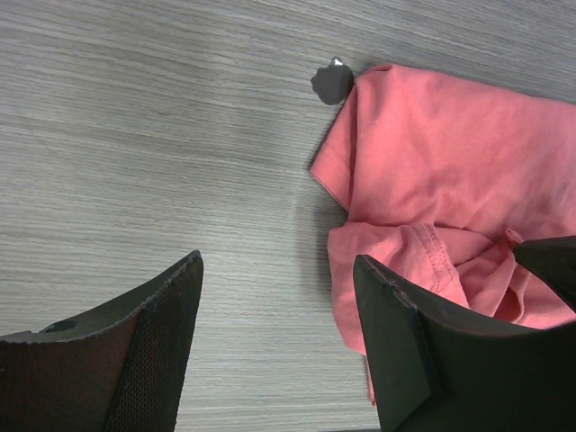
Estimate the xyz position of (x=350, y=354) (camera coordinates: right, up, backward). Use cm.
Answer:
(5.2, -11.5, -29.7)

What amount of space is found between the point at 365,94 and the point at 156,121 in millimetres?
129

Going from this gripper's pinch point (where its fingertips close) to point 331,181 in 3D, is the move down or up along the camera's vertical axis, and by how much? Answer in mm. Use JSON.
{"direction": "up", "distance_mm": 43}

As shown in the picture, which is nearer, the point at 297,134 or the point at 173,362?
the point at 173,362

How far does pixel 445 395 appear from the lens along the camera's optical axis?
0.225 feet

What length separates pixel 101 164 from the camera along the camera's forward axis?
0.695 feet

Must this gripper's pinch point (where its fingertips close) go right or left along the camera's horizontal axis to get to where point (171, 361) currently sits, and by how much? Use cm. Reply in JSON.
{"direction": "left", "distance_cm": 3.2}

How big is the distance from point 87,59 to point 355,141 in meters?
0.17

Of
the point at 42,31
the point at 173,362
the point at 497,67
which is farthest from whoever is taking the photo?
the point at 497,67

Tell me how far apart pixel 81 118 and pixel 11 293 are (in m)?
0.12

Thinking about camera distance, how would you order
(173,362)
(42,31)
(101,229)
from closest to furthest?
1. (173,362)
2. (42,31)
3. (101,229)

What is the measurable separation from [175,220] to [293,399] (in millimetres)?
181

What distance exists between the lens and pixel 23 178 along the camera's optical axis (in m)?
0.20

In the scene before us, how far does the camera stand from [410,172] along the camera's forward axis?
24.0 cm

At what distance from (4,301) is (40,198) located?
0.07 m

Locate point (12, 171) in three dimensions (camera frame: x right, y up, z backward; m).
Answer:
(-0.160, 0.027, -0.202)

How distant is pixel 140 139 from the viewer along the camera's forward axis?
0.699 ft

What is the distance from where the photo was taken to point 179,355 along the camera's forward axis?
4.50 inches

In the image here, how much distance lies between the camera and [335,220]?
0.849ft

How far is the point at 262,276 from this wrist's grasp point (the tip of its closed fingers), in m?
0.11

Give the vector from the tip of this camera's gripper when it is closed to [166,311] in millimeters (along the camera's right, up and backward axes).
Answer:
(-32, -9, 48)

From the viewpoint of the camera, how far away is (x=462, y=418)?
0.07 m

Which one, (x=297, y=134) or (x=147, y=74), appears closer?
(x=147, y=74)

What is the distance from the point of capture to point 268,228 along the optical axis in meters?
0.25

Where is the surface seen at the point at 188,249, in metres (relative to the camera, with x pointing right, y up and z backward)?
(-0.068, -0.021, -0.239)

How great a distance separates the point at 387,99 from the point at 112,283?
0.694 feet

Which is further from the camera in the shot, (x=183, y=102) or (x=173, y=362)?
(x=183, y=102)
